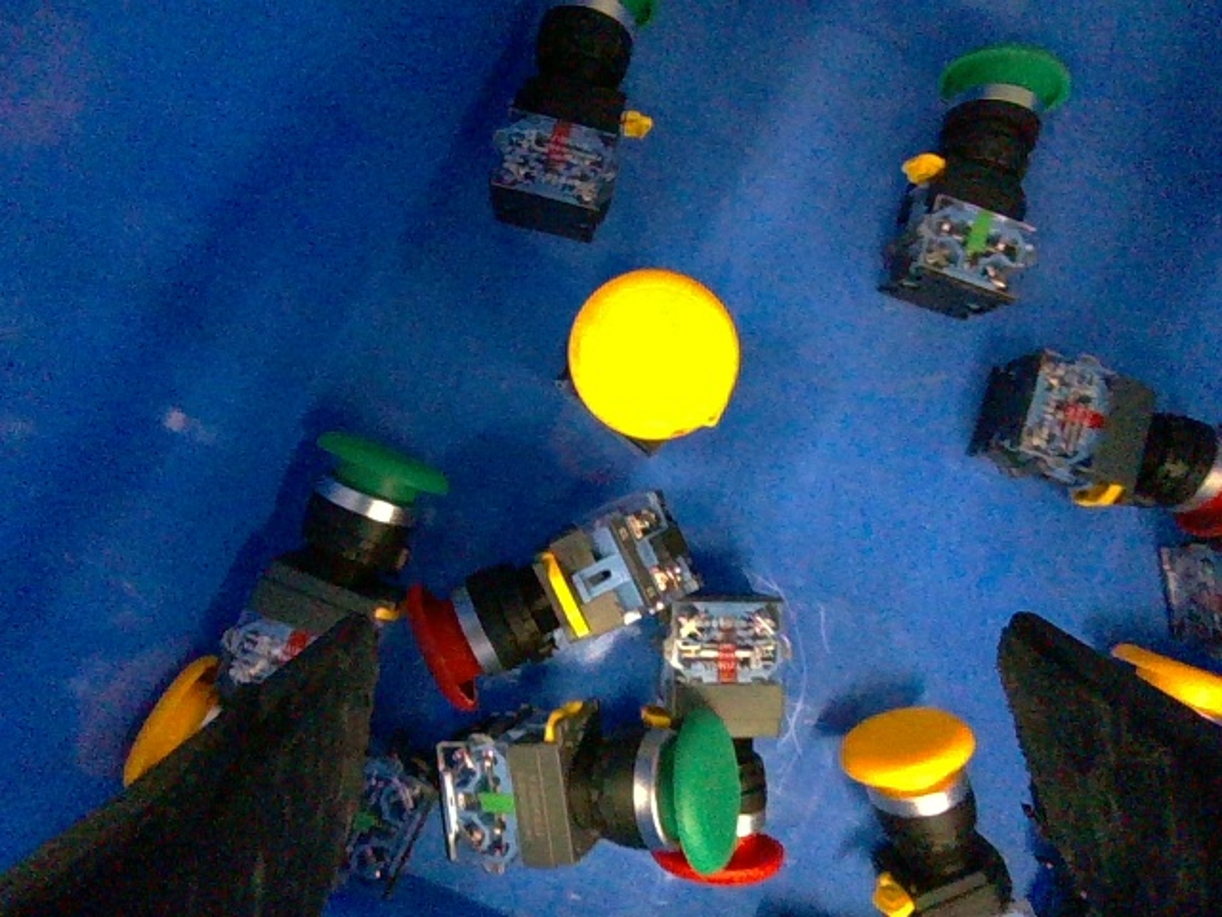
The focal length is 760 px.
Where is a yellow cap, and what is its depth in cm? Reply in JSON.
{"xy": [655, 354], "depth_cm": 15.6}
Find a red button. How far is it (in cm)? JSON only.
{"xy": [442, 646], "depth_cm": 19.0}
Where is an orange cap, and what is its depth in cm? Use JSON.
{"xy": [907, 751], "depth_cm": 20.5}
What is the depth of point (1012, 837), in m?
0.233
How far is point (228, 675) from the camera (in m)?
0.191
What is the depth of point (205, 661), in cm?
19.7
